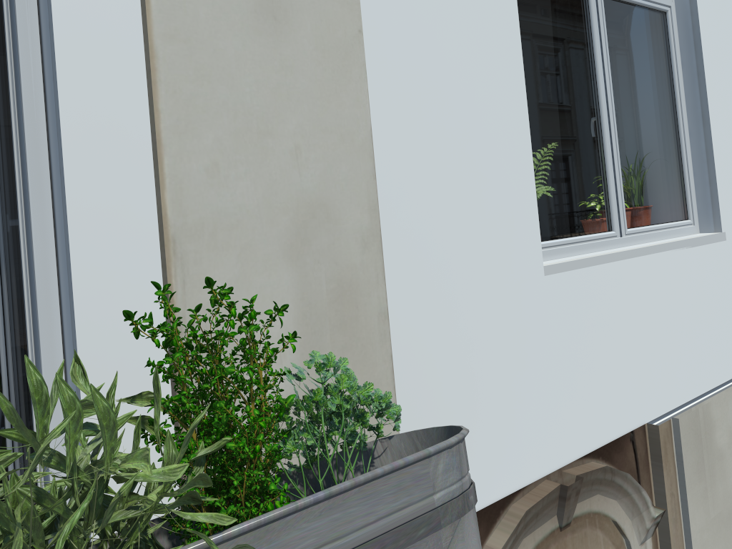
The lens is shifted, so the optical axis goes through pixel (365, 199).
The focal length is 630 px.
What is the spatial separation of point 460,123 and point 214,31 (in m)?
0.97

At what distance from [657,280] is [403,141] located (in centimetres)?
163

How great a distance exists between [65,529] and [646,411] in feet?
9.51

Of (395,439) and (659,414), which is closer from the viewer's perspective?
(395,439)

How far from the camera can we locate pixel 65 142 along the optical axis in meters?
1.42

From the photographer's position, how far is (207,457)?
556 millimetres

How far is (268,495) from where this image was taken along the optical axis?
21.9 inches

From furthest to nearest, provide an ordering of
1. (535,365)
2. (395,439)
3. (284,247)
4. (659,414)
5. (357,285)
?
(659,414) → (535,365) → (357,285) → (284,247) → (395,439)

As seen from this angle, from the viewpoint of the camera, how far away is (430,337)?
6.73 ft

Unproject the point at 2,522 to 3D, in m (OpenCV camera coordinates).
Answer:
(-0.23, 0.21, 0.40)

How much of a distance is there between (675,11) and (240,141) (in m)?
2.96

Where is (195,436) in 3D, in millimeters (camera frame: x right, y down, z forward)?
(-152, 211, 560)

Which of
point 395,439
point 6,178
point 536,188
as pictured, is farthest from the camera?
point 6,178

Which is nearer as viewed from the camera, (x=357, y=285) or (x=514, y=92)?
(x=357, y=285)

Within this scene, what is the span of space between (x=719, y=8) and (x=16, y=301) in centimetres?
564

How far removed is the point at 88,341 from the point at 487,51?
5.44 feet

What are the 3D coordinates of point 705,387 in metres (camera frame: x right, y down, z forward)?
(1.69, 0.94, 3.14)

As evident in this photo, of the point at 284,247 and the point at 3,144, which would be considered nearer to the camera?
the point at 284,247

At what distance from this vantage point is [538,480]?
7.57 ft

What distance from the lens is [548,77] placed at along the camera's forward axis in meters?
2.79

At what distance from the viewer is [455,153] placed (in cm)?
219

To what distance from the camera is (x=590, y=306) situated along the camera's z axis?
2604 millimetres

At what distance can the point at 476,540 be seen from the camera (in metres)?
0.62
